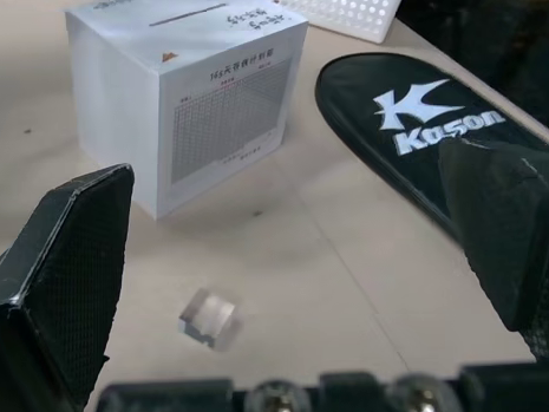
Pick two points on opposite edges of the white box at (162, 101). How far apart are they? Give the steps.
Real size ≈ 19.7 cm
Opposite edges: (77, 119), (295, 74)
Size in the image = sqrt((295 - 77)^2 + (119 - 74)^2) = 223 px
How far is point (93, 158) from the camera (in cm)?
42.9
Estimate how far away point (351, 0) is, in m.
0.642
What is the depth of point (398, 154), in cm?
46.8
